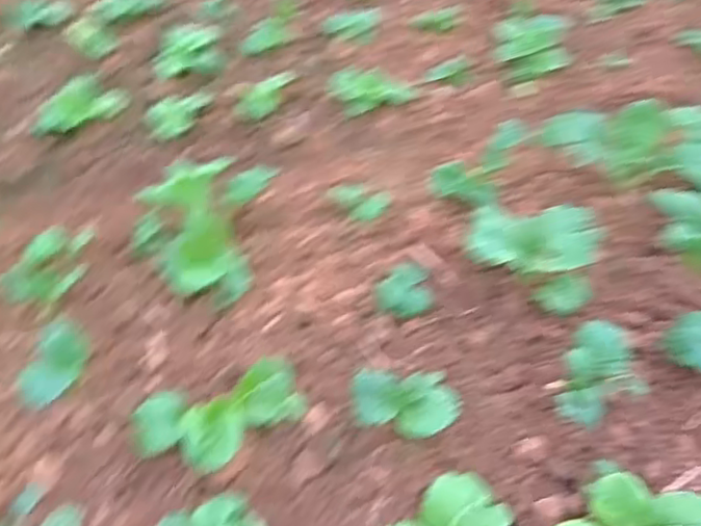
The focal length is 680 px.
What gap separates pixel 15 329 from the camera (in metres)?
1.42

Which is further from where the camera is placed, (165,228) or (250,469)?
(165,228)

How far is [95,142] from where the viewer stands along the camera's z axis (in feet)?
6.31

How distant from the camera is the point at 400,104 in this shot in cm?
216.3

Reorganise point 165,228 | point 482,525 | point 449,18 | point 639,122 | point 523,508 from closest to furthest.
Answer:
point 482,525 < point 523,508 < point 165,228 < point 639,122 < point 449,18

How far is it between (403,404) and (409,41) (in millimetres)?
1536

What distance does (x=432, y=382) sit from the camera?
1.28 metres

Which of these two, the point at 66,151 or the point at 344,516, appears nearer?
the point at 344,516

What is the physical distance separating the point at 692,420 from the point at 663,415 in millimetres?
53

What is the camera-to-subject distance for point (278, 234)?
161.7 centimetres

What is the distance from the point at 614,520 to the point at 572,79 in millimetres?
1562

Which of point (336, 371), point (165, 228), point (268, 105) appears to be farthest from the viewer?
point (268, 105)

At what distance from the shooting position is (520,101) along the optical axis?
2250 mm

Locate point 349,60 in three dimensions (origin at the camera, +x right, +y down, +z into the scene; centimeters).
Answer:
(-0.2, -70.0, 236.1)

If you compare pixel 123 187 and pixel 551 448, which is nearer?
pixel 551 448

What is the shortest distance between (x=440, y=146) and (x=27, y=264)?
1.18 meters

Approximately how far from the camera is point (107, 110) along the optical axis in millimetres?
1943

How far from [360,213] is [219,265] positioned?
40.3 centimetres

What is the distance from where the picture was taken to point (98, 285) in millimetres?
1511

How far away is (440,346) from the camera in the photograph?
4.586 feet

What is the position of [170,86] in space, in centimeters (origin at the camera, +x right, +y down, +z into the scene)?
(-54.9, -53.6, 207.7)

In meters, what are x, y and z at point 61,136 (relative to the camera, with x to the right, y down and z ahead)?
(-0.802, -0.351, 1.898)

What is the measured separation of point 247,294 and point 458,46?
4.400ft
